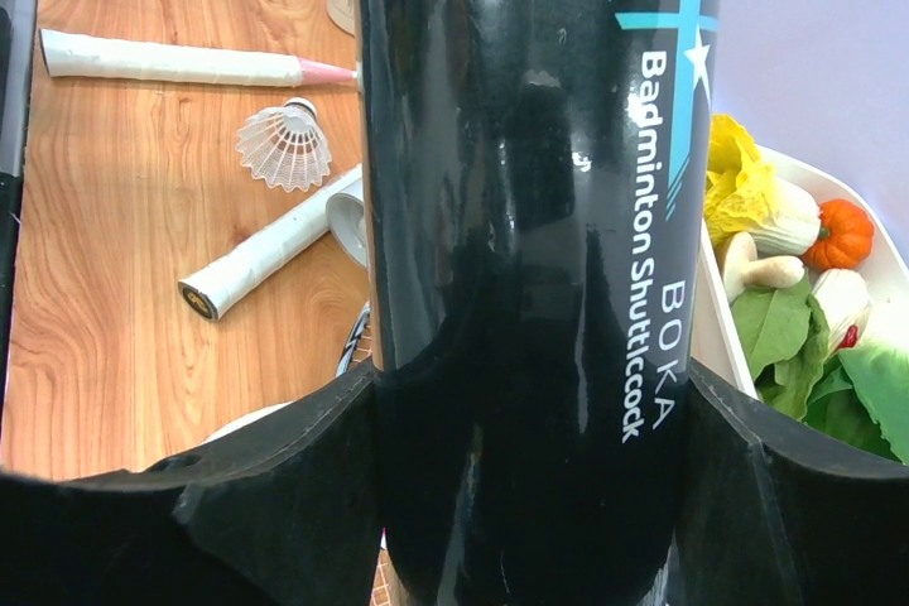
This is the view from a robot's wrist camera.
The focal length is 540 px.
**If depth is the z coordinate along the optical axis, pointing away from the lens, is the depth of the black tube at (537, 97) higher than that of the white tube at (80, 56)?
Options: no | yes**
no

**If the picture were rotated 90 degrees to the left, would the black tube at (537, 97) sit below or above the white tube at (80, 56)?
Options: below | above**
above

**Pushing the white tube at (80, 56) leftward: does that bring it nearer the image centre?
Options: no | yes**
no

